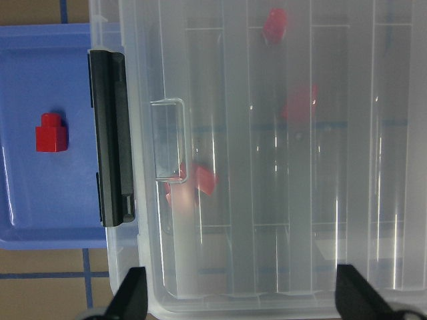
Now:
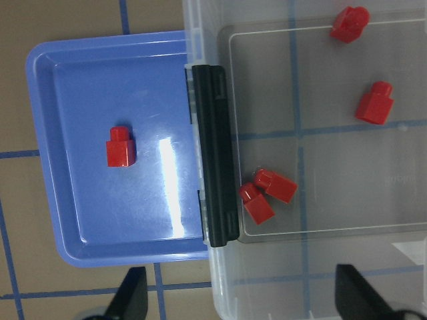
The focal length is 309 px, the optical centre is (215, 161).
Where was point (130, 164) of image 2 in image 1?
[59, 150]
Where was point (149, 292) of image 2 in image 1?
[78, 278]
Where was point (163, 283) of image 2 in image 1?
[91, 269]
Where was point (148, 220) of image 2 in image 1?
[78, 207]
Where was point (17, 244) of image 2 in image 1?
out of view
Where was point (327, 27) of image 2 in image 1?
[257, 27]
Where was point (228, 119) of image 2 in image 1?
[126, 104]
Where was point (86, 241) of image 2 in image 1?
[16, 224]
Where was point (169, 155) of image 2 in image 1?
hidden
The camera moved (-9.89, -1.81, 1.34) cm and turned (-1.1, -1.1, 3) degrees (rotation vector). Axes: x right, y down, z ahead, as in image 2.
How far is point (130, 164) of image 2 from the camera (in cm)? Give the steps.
Same point in image 1: (59, 150)
Lens distortion: small
With the camera's turn undone = (59, 150) rotated by (1.1, 1.1, -3) degrees = (66, 152)
Parallax in x = 66 − 130 = -64 px
Pixels from centre = 66 − 215 = -149 px
Depth = (focal length × move right − pixels from centre × move ahead) ÷ parallax = (309 × (-9.89) − (-149) × 1.34) ÷ (-64) = (-3056.01 − (-199.66)) ÷ (-64) = -2856.35 ÷ (-64) = 44.6 cm
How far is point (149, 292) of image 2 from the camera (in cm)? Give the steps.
Same point in image 1: (78, 278)
Lens distortion: small
With the camera's turn undone = (78, 278) rotated by (1.1, 1.1, -3) degrees = (92, 277)
Parallax in x = 92 − 149 = -57 px
Pixels from centre = 92 − 215 = -123 px
Depth = (focal length × move right − pixels from centre × move ahead) ÷ parallax = (309 × (-9.89) − (-123) × 1.34) ÷ (-57) = (-3056.01 − (-164.82)) ÷ (-57) = -2891.19 ÷ (-57) = 50.7 cm
